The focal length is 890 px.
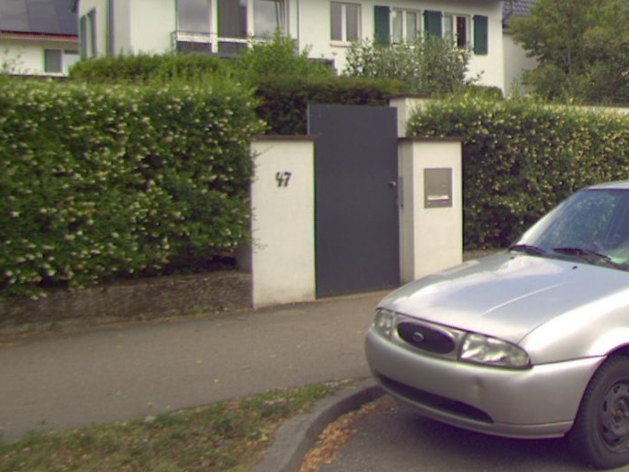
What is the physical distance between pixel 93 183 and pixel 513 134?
4349 mm

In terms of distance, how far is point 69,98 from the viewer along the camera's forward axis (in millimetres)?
7198

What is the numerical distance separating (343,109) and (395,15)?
715 inches

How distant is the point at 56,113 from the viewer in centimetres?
715

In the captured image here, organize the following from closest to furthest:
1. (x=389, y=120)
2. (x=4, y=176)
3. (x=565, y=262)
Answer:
(x=565, y=262) < (x=4, y=176) < (x=389, y=120)

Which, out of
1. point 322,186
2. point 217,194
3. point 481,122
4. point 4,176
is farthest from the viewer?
point 481,122

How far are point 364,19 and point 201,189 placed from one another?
59.0 ft

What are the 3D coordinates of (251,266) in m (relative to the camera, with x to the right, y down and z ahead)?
(-0.51, 0.25, 8.12)

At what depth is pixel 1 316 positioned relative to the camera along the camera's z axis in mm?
7129

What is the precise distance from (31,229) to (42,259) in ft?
0.98

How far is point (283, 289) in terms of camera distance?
8221mm

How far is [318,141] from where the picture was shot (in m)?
8.45

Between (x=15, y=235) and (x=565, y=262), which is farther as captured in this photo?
(x=15, y=235)

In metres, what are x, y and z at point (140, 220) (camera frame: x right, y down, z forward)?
(-1.35, -0.14, 7.61)

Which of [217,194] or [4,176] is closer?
[4,176]

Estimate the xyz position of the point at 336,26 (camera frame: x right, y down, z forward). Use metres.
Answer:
(0.62, -5.70, 25.25)

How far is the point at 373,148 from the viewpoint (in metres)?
8.75

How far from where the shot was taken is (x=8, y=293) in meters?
7.13

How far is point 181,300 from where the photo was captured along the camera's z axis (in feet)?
25.4

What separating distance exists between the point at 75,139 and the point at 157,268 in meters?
1.33

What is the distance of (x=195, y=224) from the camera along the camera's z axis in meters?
7.69

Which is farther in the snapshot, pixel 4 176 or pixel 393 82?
pixel 393 82

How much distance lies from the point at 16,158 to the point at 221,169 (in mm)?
1566
